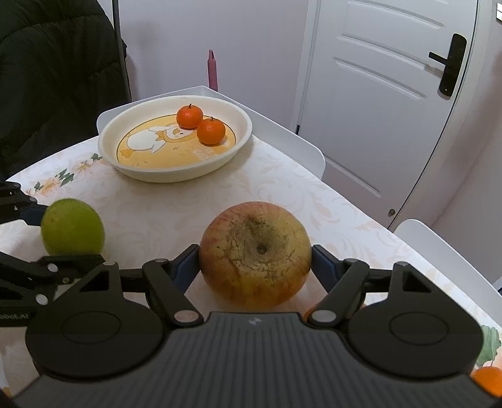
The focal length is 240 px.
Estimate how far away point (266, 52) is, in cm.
98.3
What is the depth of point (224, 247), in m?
0.116
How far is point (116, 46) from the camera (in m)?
0.486
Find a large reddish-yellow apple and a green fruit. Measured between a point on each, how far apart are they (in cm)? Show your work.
Large reddish-yellow apple: pixel (255, 252), depth ≈ 11.6 cm
Green fruit: pixel (72, 228), depth ≈ 12.2 cm
Offset in the image plane ≈ 12.4 cm
Depth offset = 12.2 - 11.6 = 0.6 cm
Total distance = √(offset in the image plane² + depth offset²) = √(12.4² + 0.6²) = 12.4 cm
